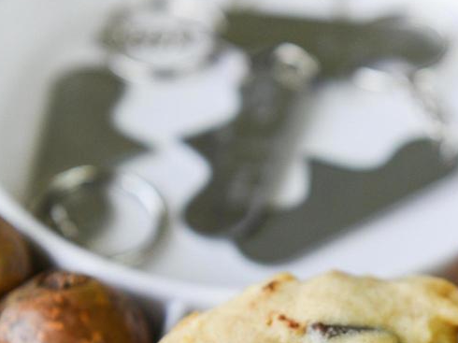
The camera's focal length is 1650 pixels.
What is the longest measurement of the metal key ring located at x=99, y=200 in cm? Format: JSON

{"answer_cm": 2.2}

